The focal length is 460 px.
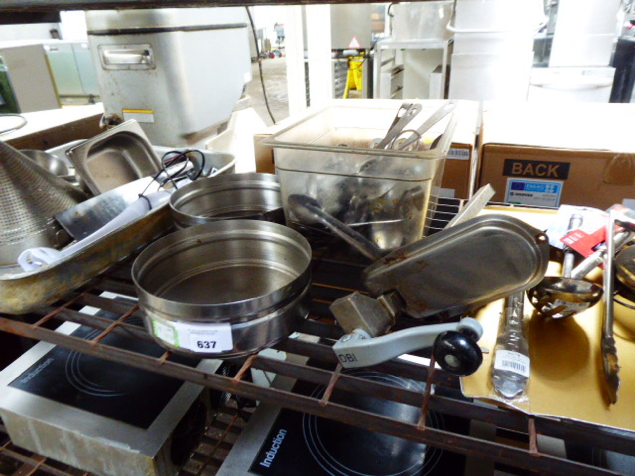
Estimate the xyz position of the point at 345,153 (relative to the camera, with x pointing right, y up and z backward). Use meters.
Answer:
(0.03, 0.11, -0.57)

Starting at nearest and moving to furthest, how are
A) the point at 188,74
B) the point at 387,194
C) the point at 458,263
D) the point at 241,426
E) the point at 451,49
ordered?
the point at 458,263
the point at 387,194
the point at 241,426
the point at 188,74
the point at 451,49

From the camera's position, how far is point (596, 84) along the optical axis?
1894mm

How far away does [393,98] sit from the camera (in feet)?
9.19

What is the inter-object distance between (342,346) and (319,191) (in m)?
0.26

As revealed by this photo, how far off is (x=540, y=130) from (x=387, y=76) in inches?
66.9

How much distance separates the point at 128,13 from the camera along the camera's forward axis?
1.25 m

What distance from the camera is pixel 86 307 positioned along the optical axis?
82 cm

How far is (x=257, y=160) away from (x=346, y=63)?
2.23 meters

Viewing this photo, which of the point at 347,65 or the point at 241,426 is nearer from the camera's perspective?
the point at 241,426

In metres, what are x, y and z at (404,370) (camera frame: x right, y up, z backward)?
(0.09, -0.13, -0.46)

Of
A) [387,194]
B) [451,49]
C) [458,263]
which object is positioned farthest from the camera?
[451,49]

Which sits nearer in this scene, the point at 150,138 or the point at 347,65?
the point at 150,138

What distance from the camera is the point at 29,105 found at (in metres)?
2.11

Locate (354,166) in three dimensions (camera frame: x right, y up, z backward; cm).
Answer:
(5, 9, -58)

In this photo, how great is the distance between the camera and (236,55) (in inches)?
61.1

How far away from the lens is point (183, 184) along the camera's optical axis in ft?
2.71

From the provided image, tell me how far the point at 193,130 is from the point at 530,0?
1.45 metres

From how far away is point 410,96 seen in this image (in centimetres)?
269

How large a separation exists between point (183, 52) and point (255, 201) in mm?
770

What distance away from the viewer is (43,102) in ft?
7.14

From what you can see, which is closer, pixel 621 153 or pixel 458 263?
pixel 458 263

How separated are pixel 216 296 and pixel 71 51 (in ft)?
10.4
